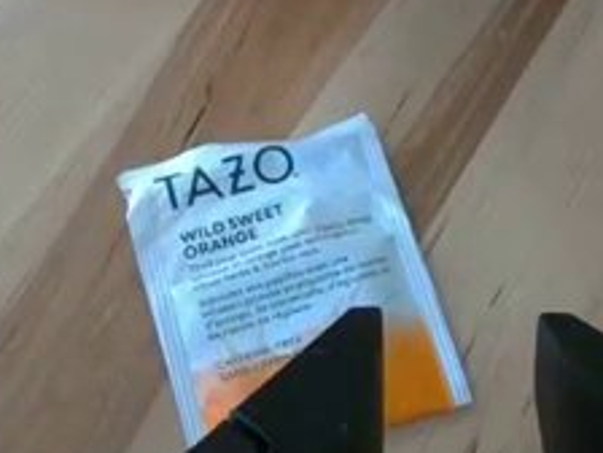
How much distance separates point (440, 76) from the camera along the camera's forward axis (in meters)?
0.24

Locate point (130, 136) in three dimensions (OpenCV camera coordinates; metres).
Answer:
(-0.044, -0.024, 0.235)

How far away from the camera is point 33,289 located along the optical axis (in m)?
0.22

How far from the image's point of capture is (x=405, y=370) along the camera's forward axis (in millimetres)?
208

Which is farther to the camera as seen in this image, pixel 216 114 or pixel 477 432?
pixel 216 114

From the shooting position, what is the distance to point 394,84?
0.24 m

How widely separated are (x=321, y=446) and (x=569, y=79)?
0.19m

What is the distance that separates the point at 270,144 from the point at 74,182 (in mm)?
51

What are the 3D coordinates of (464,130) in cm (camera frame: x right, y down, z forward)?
(4.5, -2.6, 23.3)

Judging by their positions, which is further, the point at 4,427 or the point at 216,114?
the point at 216,114

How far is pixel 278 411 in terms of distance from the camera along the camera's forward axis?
0.08m

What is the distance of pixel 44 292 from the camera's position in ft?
0.72

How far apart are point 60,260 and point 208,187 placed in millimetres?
40

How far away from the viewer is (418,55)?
9.54 inches

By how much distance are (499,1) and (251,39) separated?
0.238ft

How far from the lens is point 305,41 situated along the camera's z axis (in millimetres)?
245

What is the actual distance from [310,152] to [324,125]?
0.01m

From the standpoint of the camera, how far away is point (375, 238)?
219mm

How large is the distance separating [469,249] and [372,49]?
6.4cm

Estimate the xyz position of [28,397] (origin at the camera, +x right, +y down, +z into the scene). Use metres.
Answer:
(-0.062, 0.039, 0.210)
